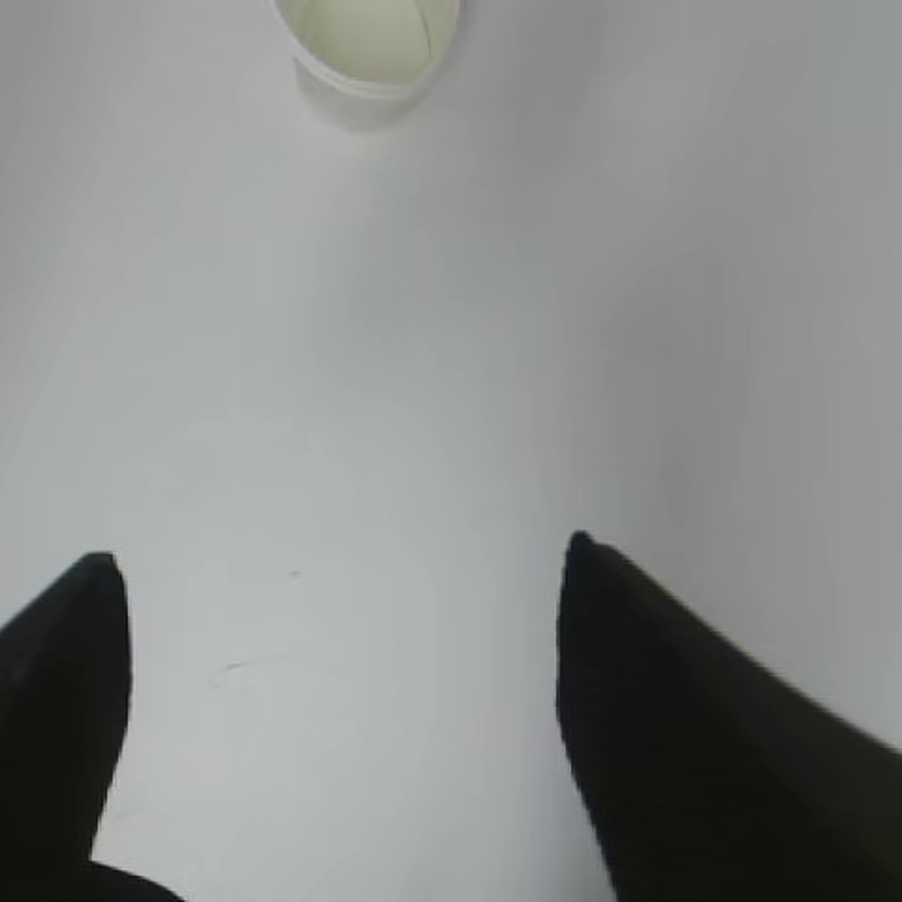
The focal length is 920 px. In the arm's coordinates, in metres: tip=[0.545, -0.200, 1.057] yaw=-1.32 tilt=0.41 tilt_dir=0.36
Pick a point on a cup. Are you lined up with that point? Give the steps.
Cup: pixel (367, 46)
Going straight down, the gripper lands at: (363, 467)
Gap right in the image ≈ 0.002 m
Gap up in the image ≈ 0.178 m
Image right, in the arm's axes = (cos(yaw), sin(yaw)) = (cos(-1.32), sin(-1.32)) = (0.248, -0.969)
Image up, in the arm's axes = (-sin(yaw), cos(yaw)) = (0.969, 0.248)
Move = gap right × image right + gap up × image up = 0.002 × (0.248, -0.969) + 0.178 × (0.969, 0.248) = (0.173, 0.042) m
New position = tip + move = (0.545, -0.200) + (0.173, 0.042) = (0.718, -0.158) m
Distance to move = √(0.173² + 0.042²) = 0.178 m
Lined up (within 0.02 m)? 0.178 ≥ 0.02, so no
